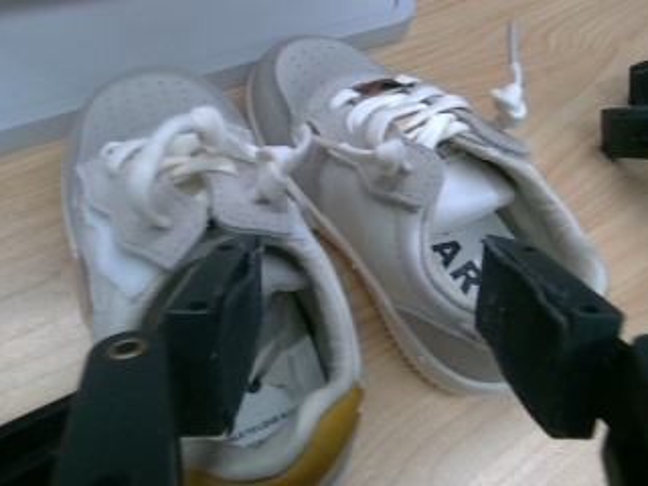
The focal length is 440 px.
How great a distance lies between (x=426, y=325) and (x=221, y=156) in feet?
0.252

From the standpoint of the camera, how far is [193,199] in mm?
106

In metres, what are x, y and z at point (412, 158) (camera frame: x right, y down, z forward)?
(0.025, -0.024, 0.124)

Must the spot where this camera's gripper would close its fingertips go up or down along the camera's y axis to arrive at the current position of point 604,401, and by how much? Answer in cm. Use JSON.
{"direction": "down", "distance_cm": 1.8}

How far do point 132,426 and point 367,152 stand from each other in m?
0.093

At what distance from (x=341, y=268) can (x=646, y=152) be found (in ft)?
0.516

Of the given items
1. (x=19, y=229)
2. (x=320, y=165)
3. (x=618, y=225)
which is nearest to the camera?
(x=320, y=165)

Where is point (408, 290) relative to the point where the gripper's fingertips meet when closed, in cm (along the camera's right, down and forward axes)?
(1.4, 0.6, 1.6)

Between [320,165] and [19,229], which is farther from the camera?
[19,229]

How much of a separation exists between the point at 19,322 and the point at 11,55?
11.8cm

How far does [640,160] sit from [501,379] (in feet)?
0.545

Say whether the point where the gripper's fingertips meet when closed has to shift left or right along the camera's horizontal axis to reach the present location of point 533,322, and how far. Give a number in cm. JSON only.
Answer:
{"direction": "right", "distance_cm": 2.6}

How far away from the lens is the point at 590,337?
0.223ft

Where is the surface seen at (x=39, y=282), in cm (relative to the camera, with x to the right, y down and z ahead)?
(-10.2, 1.4, 15.8)

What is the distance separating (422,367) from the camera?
0.498 feet

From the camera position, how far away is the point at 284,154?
0.340 feet

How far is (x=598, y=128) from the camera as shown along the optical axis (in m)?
0.235

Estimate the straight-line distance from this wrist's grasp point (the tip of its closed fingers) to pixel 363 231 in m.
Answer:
0.025

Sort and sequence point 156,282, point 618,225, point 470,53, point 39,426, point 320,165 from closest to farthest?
point 39,426, point 156,282, point 320,165, point 618,225, point 470,53

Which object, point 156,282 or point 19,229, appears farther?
point 19,229

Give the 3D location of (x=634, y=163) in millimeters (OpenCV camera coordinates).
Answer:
(164, -42, 228)

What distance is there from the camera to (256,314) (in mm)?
91

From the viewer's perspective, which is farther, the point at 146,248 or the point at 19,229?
the point at 19,229

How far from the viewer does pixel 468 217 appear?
15.0 cm

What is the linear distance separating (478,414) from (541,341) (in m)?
0.100

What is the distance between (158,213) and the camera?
0.105m

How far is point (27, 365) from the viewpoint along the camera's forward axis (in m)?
0.146
